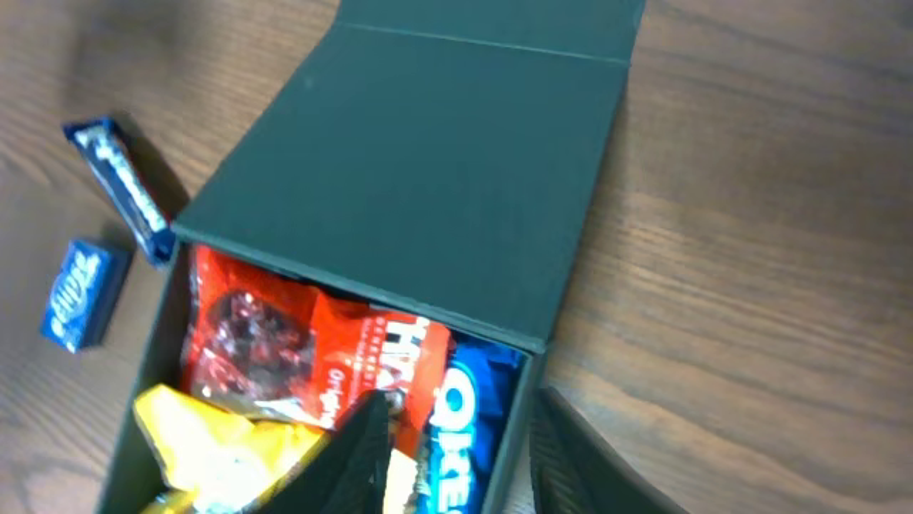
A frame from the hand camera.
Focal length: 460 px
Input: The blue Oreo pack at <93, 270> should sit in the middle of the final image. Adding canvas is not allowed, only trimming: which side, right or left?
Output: right
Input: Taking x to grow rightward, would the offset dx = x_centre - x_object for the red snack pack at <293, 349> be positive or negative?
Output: positive
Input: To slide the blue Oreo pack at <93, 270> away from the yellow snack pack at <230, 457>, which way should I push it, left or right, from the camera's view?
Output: left
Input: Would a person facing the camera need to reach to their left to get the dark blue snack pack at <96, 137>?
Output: no
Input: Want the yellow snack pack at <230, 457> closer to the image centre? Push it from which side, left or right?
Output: left
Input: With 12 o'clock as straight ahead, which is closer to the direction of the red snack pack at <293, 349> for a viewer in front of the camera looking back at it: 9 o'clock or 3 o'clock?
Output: 3 o'clock
